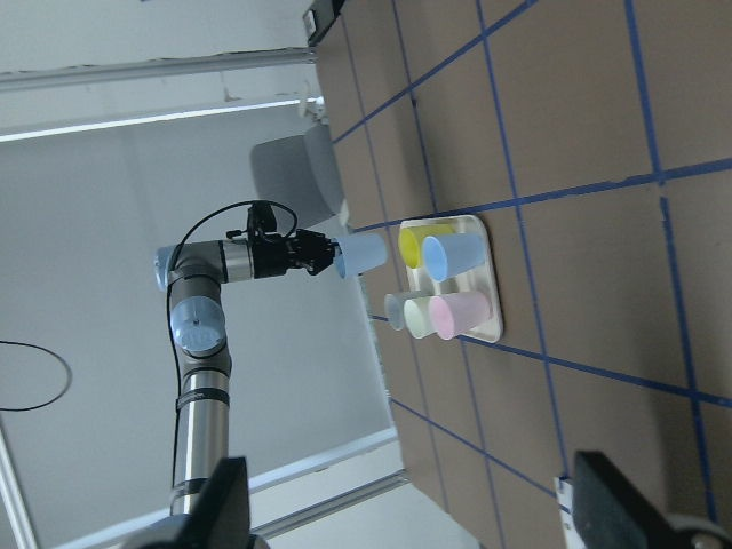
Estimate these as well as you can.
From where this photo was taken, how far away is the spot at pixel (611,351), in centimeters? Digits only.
67.3
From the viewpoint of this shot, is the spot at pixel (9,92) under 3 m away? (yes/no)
yes
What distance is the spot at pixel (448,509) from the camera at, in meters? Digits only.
1.290
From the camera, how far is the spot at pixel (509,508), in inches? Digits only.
39.8
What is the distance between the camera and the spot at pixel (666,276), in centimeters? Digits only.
57.4
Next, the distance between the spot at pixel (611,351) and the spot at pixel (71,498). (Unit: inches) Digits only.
89.0
